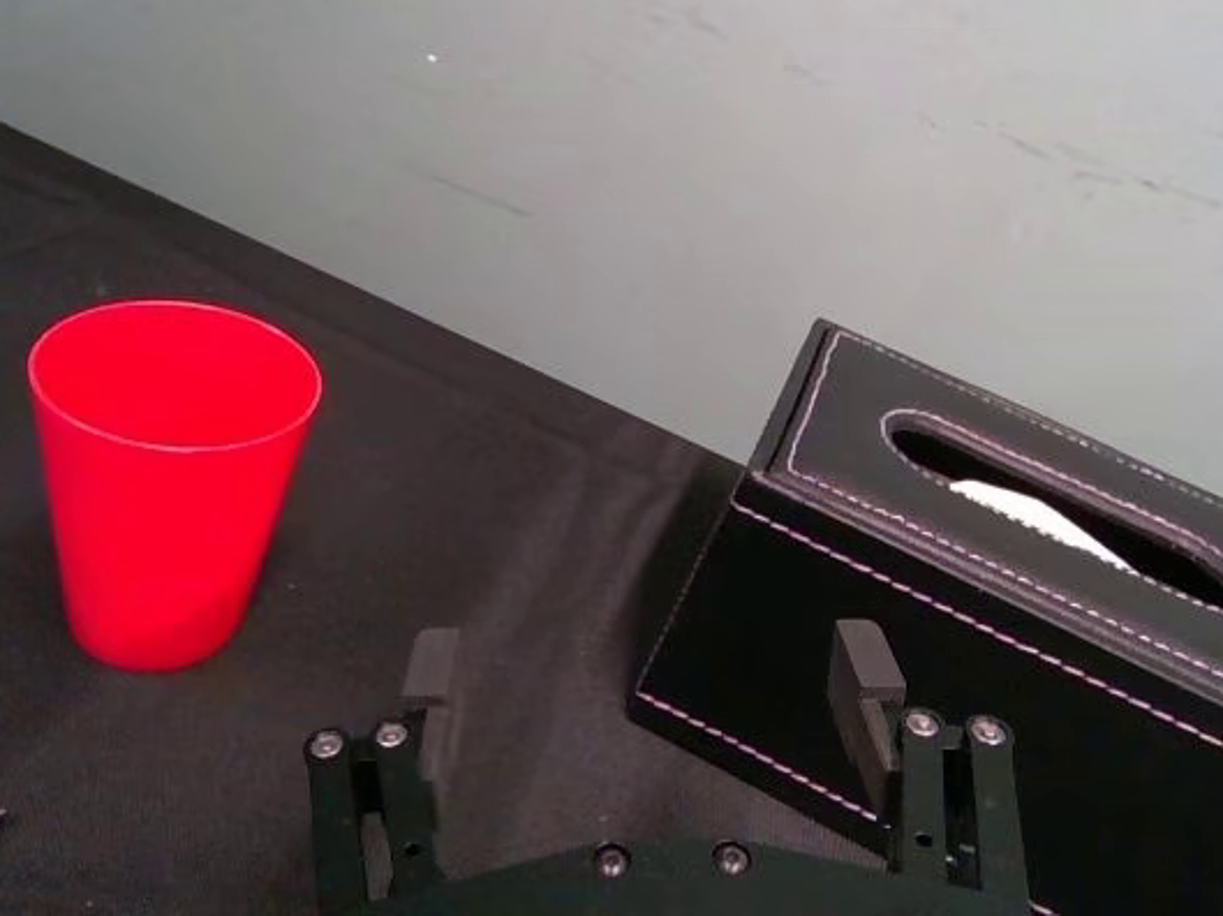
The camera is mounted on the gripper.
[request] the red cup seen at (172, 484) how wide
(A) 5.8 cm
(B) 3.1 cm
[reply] A
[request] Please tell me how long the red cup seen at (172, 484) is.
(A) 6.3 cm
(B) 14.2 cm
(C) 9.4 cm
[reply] C
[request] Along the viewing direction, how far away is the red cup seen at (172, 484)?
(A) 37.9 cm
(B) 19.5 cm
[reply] B
